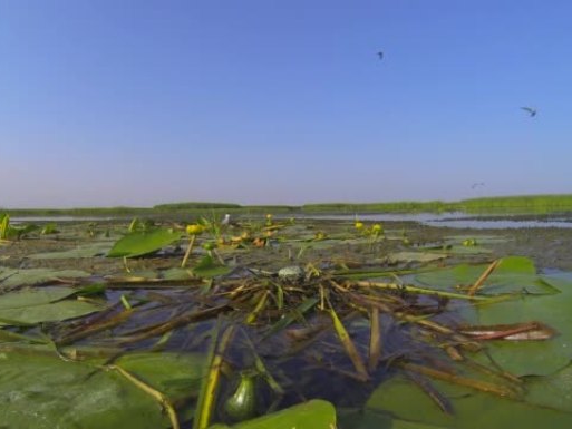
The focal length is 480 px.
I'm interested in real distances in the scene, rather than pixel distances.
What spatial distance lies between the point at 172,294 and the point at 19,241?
5.50m

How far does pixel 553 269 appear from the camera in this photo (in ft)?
15.1

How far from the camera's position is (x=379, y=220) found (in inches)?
632

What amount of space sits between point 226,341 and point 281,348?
30cm

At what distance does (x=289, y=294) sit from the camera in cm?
301

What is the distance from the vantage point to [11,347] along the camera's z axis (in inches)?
80.6

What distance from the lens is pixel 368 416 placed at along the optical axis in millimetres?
1518

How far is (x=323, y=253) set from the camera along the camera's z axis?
18.8ft

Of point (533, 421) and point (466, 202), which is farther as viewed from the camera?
point (466, 202)

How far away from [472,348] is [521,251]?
429 centimetres

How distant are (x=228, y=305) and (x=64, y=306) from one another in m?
0.98

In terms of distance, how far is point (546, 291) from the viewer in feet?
9.87

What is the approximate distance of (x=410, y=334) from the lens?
2.49 metres

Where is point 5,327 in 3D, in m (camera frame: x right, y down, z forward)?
(-1.47, 0.59, 2.45)

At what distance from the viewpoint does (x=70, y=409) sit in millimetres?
1504

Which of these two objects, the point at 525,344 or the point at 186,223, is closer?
the point at 525,344

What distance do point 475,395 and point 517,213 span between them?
20.7 metres

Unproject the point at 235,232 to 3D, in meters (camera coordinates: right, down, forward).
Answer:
(-0.91, 0.32, 8.67)

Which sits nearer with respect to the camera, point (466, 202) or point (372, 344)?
point (372, 344)

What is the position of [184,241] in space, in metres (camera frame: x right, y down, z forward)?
(-1.66, 0.44, 7.81)

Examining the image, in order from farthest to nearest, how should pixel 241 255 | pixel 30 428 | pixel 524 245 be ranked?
pixel 524 245
pixel 241 255
pixel 30 428

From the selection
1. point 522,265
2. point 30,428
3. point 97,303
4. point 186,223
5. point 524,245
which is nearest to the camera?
point 30,428

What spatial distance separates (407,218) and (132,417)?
16.3 meters
